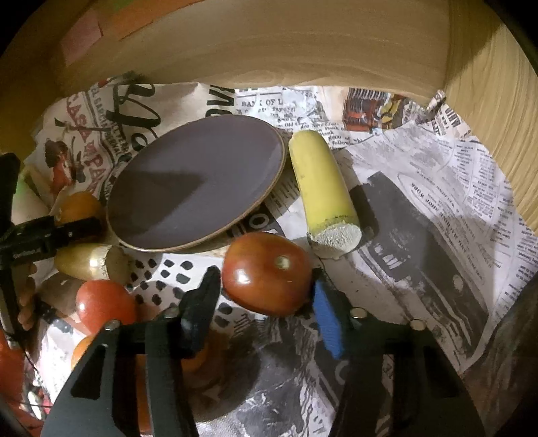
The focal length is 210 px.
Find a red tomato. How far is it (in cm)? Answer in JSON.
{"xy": [266, 270], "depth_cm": 9.4}
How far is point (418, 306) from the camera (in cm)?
9.8
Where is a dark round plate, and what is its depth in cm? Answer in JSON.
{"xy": [210, 170], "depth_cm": 20.2}
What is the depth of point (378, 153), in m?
0.197
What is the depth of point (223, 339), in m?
0.111
